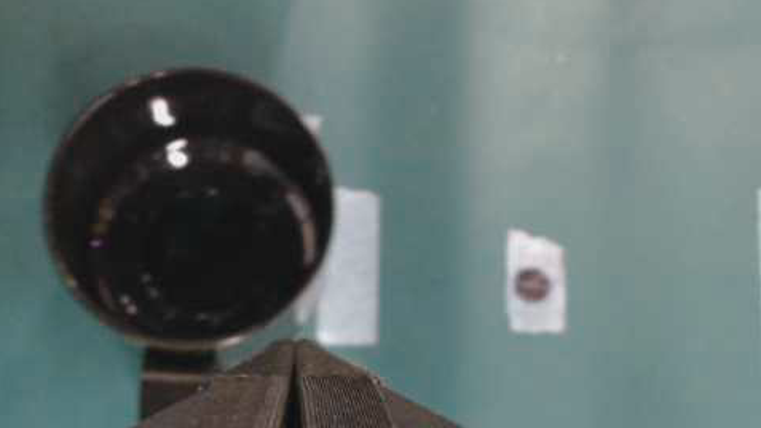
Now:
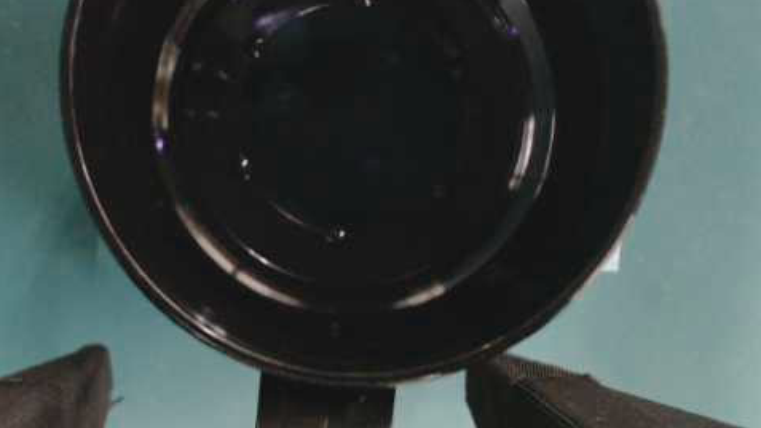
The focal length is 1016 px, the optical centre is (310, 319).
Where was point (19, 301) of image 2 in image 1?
[10, 376]
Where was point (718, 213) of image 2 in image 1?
[431, 308]
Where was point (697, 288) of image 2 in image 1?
[423, 352]
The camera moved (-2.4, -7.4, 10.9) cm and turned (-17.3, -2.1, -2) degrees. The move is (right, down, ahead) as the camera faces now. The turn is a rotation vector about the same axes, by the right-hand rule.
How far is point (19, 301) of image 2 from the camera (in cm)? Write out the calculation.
Same point in image 1: (10, 376)
Lens distortion: small
Corrected for the turn = (10, 376) rotated by (17.3, 2.1, 2) degrees = (45, 55)
Shift in y = 55 - 301 = -246 px
Pixels from centre = 55 - 319 = -264 px
Depth = (focal length * move down - pixels from centre * move ahead) / shift = (1016 * (-7.4) - (-264) * 10.9) / (-246) = (-7518.4 - (-2877.6)) / (-246) = -4640.8 / (-246) = 18.9 cm
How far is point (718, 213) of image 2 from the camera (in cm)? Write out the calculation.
Same point in image 1: (431, 308)
Lens distortion: small
Corrected for the turn = (431, 308) rotated by (17.3, 2.1, 2) degrees = (482, -5)
Shift in x = 482 - 718 = -236 px
Pixels from centre = 482 - 310 = 172 px
Depth = (focal length * move right - pixels from centre * move ahead) / shift = (1016 * (-2.4) - 172 * 10.9) / (-236) = (-2438.4 - 1874.8) / (-236) = -4313.2 / (-236) = 18.3 cm
